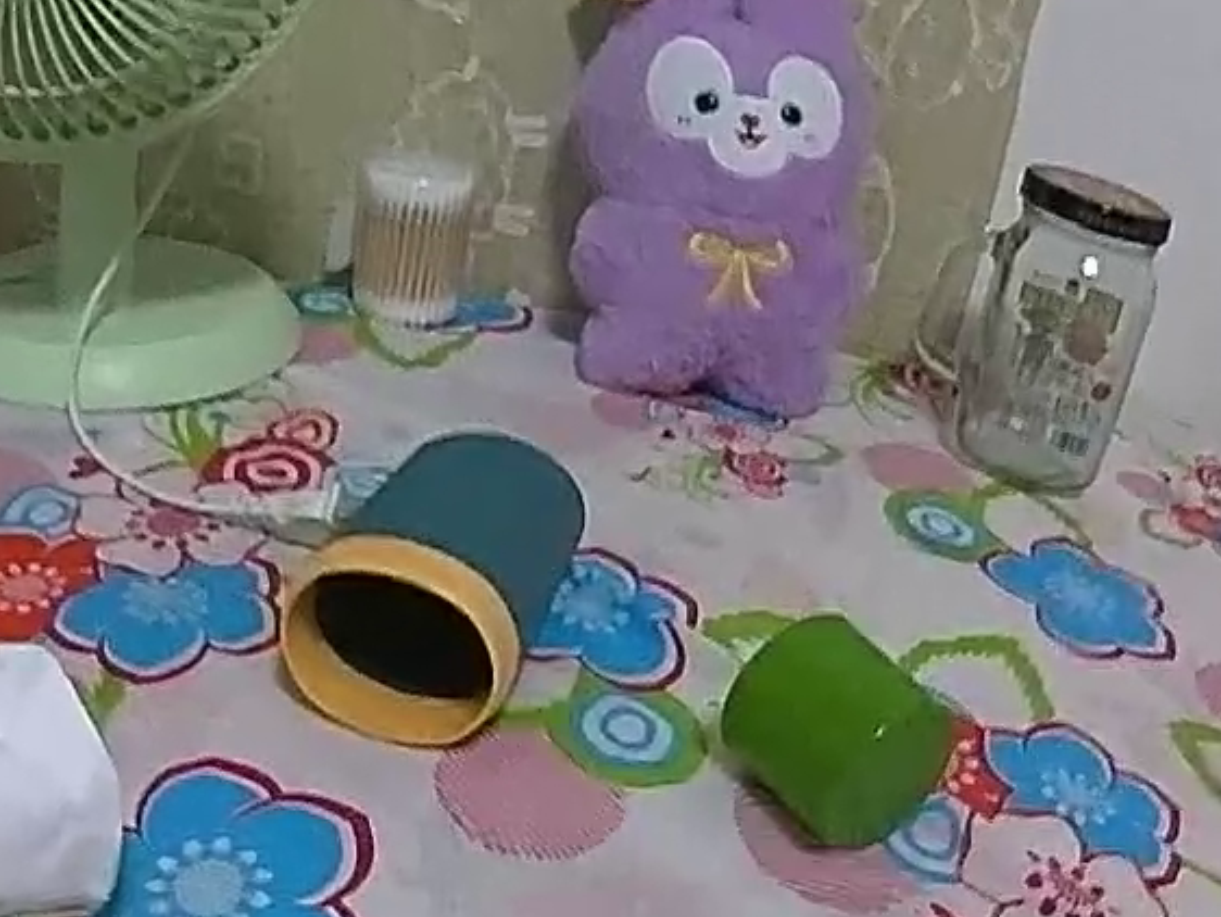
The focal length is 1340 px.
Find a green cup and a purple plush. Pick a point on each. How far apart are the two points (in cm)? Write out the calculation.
Green cup: at (822, 715), depth ≈ 34.8 cm
Purple plush: at (726, 118), depth ≈ 55.2 cm
Difference in the image plane ≈ 25.7 cm
Depth difference = 55.2 − 34.8 = 20.4 cm
Total distance = √(difference in the image plane² + depth difference²) = √(25.7² + 20.4²) = 32.8 cm
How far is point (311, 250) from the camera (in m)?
0.675
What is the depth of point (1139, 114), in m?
0.615
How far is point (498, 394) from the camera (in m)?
0.587
